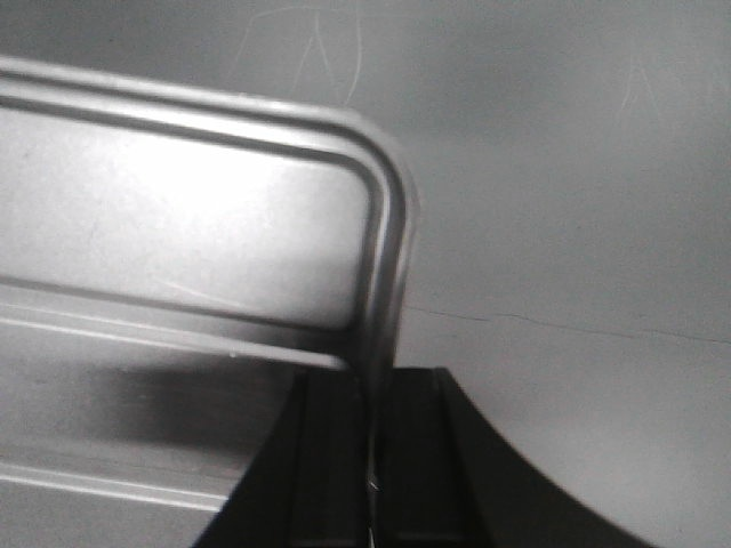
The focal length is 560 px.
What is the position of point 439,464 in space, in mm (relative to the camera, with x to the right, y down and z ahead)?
(11, 32, 88)

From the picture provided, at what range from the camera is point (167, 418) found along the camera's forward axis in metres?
0.133

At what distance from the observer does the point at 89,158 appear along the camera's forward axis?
127mm

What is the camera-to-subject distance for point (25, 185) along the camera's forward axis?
0.421 ft

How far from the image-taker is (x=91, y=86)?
11.7 cm

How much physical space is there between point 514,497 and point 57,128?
117 mm

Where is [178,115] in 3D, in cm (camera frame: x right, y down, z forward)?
(-3.9, -2.9, 11.8)

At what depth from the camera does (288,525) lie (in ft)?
0.235

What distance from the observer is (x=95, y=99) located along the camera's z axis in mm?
118

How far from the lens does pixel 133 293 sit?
0.132 meters

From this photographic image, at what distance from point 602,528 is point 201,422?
3.67 inches

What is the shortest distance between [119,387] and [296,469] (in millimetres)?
66

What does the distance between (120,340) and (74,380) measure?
15mm

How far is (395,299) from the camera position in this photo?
4.70 inches

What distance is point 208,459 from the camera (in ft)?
0.444

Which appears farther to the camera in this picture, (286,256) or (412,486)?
(286,256)

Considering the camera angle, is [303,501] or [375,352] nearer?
[303,501]

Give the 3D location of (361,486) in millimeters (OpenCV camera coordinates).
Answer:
(0, 33, 81)

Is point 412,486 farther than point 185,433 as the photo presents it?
No

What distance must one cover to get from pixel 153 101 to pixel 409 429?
0.083m

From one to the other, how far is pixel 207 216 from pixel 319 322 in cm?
3.5
